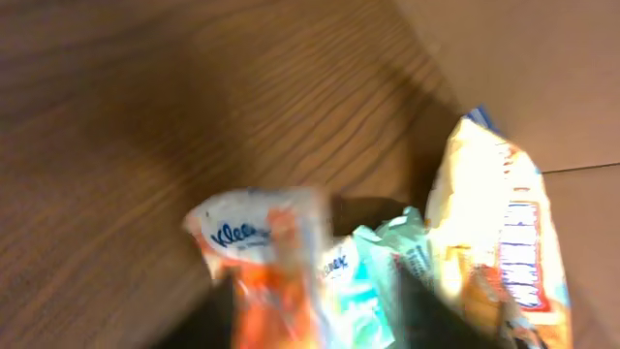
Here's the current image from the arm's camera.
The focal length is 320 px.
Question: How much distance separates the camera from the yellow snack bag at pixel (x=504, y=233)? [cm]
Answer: approximately 23.9 centimetres

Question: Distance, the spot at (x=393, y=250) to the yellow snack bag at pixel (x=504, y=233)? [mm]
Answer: approximately 101 millimetres

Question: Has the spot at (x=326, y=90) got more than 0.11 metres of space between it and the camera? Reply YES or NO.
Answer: YES

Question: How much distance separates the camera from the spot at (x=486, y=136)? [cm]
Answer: approximately 22.0 centimetres

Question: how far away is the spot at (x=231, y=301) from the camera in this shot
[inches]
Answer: approximately 2.8 inches

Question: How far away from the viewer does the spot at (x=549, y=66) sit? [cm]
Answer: approximately 26.2 centimetres

